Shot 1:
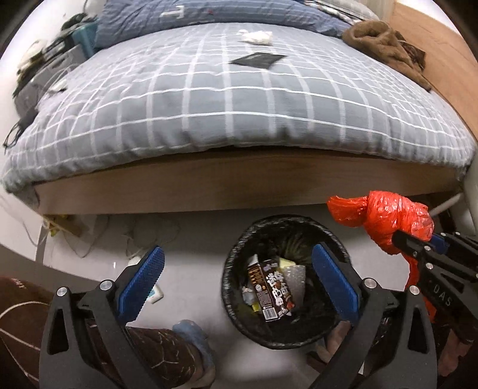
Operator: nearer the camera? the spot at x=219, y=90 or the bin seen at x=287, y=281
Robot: The spot at x=219, y=90.
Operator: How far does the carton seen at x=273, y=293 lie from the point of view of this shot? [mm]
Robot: 410 mm.
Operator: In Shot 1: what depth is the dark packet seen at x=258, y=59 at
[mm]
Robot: 225 mm.
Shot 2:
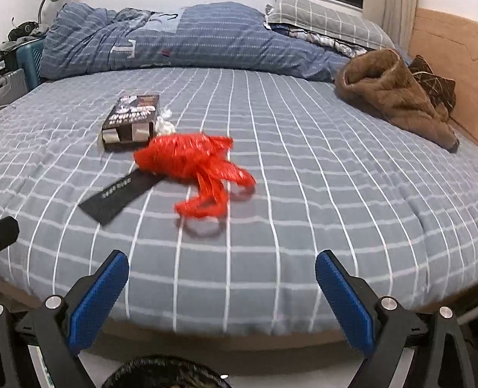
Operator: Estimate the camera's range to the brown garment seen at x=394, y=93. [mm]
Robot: 565 mm.
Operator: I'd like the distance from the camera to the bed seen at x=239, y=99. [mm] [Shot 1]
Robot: 188 mm.
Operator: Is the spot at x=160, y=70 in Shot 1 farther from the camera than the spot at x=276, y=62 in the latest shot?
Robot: No.
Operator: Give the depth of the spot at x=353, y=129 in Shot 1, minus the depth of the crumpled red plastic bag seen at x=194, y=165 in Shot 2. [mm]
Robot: -85 mm.
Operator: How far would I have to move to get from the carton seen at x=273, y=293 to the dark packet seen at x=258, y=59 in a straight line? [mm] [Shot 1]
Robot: 492 mm.
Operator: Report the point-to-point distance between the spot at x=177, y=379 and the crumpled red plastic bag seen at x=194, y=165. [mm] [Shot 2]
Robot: 442 mm.
